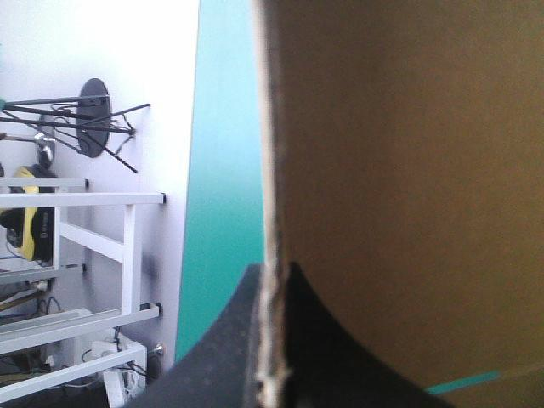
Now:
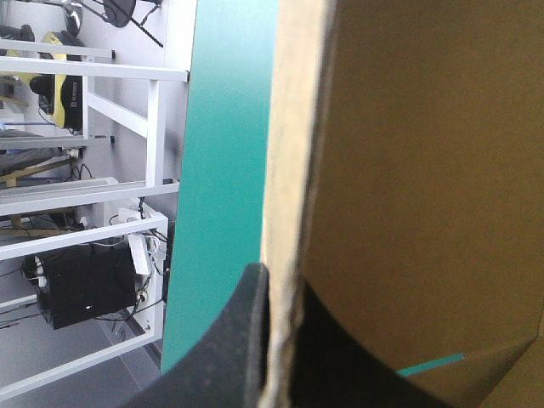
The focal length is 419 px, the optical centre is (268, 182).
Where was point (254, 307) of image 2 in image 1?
on the gripper
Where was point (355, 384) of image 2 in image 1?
on the gripper
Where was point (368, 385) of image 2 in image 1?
on the gripper
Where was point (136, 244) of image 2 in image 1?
[112, 381]
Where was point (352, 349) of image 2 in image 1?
on the gripper
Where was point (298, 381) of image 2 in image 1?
on the gripper
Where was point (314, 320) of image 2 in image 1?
on the gripper
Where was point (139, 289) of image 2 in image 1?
out of view
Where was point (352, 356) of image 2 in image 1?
on the gripper
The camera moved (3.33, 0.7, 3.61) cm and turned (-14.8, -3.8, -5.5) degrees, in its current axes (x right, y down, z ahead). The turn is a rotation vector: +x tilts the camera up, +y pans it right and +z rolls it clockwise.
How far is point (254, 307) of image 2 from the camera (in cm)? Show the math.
Same point in image 1: it moves with the camera, so can't triangulate
Depth by eye: about 9.1 cm
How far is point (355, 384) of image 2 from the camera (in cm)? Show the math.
Same point in image 1: it moves with the camera, so can't triangulate
Depth by eye: about 6.3 cm
